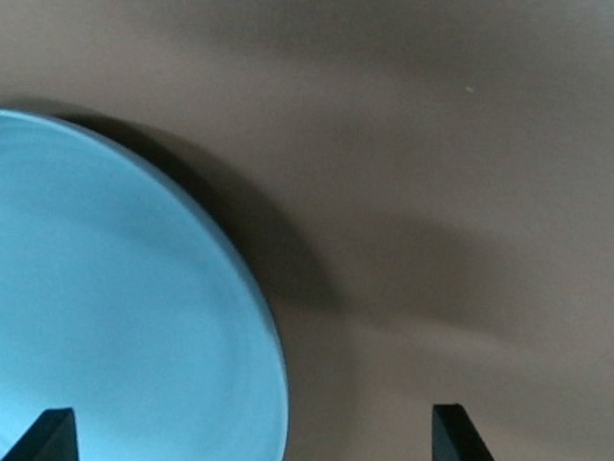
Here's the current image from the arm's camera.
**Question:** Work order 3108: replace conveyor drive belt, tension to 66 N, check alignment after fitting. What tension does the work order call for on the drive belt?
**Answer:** 66 N

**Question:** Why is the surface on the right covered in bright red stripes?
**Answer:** It isn't striped; the surface is a plain brownish-grey with some soft shadows.

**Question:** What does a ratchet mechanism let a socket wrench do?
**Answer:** It lets the handle swing back without turning the fastener, so you can keep tightening or loosening without lifting the tool off.

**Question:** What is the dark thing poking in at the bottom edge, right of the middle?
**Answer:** A gripper fingertip

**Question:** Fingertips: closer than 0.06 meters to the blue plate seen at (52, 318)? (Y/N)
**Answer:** N.

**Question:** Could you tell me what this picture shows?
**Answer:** A round, light blue dish, partly out of frame, sits on a plain brownish-grey surface with soft shadows, and two dark gripper tips show at the bottom edge.

